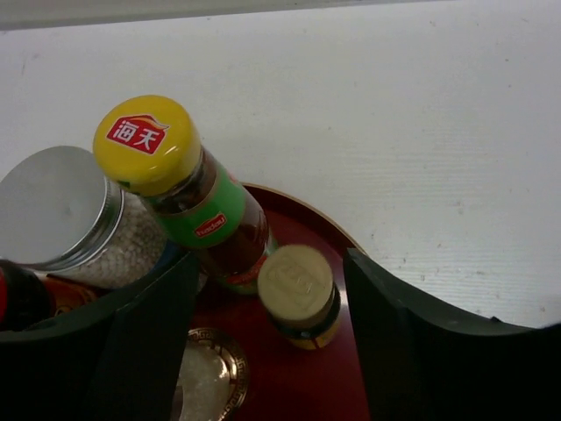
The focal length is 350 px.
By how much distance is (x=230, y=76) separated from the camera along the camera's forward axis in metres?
0.362

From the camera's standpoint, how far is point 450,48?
0.346 metres

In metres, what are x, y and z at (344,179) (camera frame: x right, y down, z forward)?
(0.055, -0.030, 0.305)

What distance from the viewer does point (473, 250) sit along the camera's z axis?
0.271 metres

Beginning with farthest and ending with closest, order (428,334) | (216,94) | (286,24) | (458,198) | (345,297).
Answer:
(286,24)
(216,94)
(458,198)
(345,297)
(428,334)

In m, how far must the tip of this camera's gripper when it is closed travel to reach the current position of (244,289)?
0.093

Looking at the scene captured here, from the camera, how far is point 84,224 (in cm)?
14.4

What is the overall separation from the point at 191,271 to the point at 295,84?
266mm

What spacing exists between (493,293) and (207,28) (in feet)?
1.282

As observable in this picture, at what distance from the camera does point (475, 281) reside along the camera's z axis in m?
0.263

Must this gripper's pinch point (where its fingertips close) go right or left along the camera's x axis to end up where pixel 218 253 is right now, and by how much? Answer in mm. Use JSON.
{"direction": "left", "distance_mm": 25}

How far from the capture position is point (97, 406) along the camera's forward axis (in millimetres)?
70

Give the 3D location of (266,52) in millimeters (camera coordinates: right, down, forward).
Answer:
(-16, -174, 370)

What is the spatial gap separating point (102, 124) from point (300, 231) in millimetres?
196

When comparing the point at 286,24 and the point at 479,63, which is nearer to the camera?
the point at 479,63

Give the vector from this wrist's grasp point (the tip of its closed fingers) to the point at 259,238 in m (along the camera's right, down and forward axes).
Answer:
(-0.007, -0.006, 0.038)

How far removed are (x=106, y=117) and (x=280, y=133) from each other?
0.752 feet

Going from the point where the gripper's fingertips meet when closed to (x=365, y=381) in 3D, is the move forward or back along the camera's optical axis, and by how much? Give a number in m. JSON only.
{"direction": "back", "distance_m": 0.036}

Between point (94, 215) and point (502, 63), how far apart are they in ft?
1.247

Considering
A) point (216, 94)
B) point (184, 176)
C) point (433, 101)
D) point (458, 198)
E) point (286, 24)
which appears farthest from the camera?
point (286, 24)

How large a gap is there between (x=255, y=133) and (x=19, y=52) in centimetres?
32.6

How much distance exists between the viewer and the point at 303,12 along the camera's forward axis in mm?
386

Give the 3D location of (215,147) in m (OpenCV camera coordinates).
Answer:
(-0.064, -0.063, 0.332)

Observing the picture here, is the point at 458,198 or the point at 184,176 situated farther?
the point at 458,198

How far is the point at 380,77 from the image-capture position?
0.342m

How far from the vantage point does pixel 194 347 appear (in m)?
0.253

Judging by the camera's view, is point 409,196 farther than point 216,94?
No
